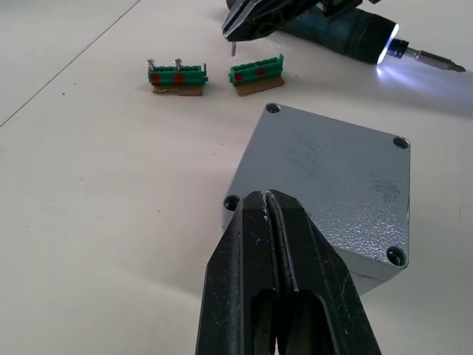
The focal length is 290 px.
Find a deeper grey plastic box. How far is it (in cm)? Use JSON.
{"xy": [345, 170], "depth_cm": 13.5}
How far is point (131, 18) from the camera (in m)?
0.315
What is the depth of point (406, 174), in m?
0.135
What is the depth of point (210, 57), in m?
0.276
